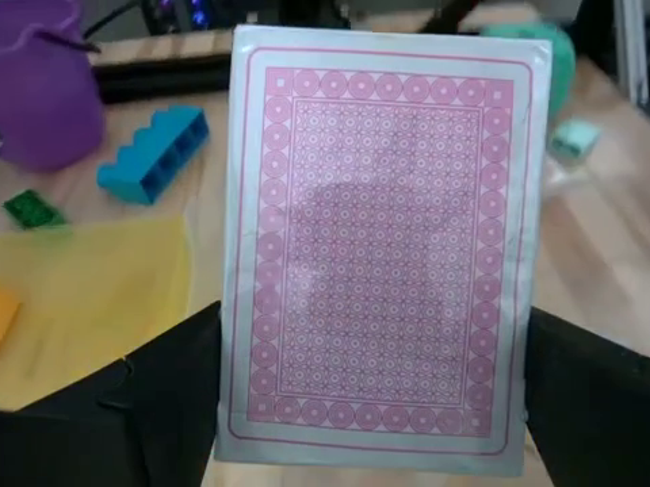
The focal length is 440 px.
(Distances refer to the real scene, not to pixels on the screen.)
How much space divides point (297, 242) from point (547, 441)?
0.211 ft

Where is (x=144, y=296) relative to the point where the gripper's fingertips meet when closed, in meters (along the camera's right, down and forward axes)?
(-0.154, 0.022, 0.238)

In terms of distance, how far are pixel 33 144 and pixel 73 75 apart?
80 mm

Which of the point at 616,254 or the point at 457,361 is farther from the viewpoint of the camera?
the point at 616,254

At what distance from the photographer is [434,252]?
3.68 inches

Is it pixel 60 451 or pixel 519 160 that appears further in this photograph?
pixel 519 160

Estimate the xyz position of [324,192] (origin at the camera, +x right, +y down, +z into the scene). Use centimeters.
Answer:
(0.0, -1.1, 9.3)

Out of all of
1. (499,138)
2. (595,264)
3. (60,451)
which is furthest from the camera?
(595,264)

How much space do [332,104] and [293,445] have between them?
0.072m

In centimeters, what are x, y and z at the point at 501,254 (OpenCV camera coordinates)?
(3.8, 0.2, 9.3)

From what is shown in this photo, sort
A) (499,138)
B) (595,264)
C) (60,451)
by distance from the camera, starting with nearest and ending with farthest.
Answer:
1. (60,451)
2. (499,138)
3. (595,264)

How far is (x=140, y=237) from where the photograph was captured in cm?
31.8

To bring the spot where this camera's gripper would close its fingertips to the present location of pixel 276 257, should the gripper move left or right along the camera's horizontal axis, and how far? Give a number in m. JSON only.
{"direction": "left", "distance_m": 0.022}

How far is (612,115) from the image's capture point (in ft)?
1.535

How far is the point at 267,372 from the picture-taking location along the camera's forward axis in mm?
93

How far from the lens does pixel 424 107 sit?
9.1 centimetres

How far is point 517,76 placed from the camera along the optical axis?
0.090 meters

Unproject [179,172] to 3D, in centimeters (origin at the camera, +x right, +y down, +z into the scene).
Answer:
(-14.9, -7.3, 45.3)

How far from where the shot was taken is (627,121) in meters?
0.458

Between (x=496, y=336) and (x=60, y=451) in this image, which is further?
(x=496, y=336)

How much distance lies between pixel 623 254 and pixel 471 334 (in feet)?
1.046

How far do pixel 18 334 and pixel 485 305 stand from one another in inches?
14.17

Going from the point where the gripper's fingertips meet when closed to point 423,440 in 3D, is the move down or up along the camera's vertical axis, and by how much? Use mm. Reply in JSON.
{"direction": "down", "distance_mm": 22}

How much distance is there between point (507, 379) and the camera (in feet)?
0.304

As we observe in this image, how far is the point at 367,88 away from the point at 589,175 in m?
0.394

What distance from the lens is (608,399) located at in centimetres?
6.9

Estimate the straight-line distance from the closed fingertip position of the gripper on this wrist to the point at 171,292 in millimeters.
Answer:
276
